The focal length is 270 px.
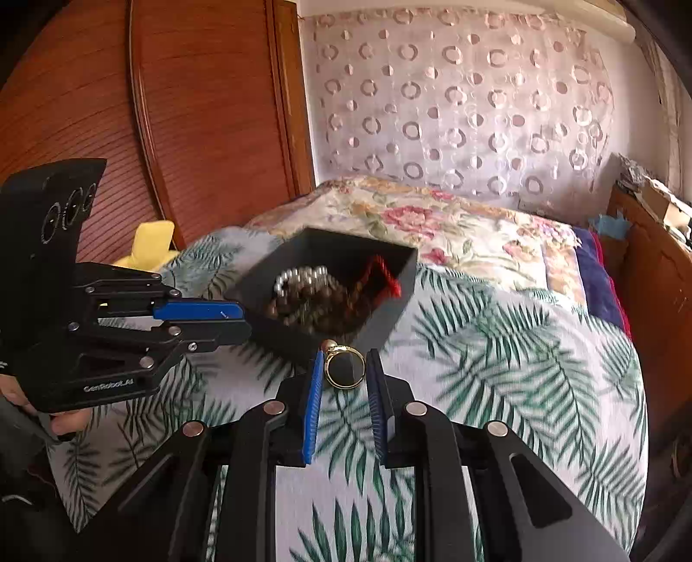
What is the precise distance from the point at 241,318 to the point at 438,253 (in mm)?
774

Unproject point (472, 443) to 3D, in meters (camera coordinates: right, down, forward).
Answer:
(0.040, 0.047, 0.066)

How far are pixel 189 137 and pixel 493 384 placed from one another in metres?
1.087

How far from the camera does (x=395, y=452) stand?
6.5cm

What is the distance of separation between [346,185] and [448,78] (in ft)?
3.743

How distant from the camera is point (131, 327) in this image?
0.860 ft

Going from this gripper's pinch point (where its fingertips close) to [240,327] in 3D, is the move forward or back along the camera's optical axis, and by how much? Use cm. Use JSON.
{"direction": "forward", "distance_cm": 3.0}

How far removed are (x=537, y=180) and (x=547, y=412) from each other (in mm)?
1934

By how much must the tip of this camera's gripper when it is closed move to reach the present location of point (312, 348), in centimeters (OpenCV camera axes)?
(-2.3, 0.2, 4.7)

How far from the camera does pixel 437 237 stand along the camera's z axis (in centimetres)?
90.6

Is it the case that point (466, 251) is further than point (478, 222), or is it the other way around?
point (478, 222)

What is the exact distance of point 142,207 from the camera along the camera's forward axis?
0.691 meters

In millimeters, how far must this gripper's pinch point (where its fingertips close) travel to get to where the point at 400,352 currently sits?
100

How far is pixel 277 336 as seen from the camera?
19.4cm

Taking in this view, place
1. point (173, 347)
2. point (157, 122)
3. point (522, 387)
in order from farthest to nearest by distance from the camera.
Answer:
point (157, 122) → point (522, 387) → point (173, 347)

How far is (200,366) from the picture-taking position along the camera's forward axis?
21.9cm

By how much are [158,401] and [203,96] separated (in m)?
1.046

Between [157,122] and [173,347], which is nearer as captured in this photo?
[173,347]

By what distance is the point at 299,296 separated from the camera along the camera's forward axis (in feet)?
0.811

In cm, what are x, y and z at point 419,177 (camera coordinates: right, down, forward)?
(57.0, -87.6, 186.5)

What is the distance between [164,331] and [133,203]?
865 mm

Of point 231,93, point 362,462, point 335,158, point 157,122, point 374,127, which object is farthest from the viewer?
point 335,158

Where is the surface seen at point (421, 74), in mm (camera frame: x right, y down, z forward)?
(528, -1511, 1339)

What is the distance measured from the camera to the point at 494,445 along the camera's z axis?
0.189 ft

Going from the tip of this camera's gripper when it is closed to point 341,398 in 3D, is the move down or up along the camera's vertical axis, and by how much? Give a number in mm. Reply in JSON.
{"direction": "down", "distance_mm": 44}

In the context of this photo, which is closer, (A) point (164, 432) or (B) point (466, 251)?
(A) point (164, 432)

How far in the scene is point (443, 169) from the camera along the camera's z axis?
1.730 m
